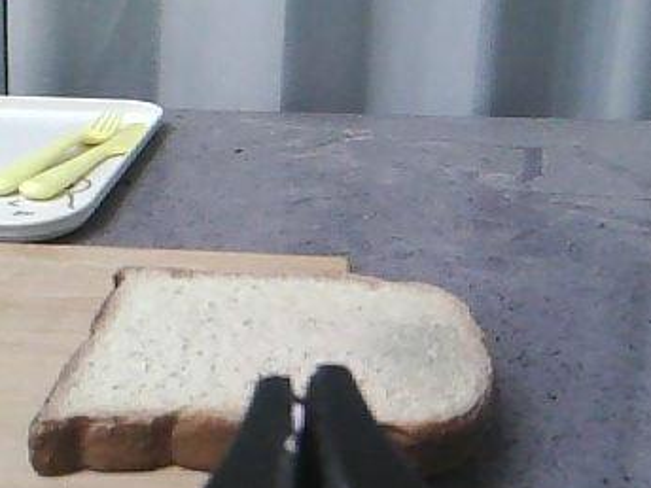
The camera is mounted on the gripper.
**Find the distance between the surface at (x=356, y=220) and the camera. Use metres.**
approx. 0.524 m

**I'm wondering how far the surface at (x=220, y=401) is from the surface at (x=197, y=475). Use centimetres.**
approx. 2.2 cm

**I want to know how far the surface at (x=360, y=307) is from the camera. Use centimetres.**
approx. 34.4 cm

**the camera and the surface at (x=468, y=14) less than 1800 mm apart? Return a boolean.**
true

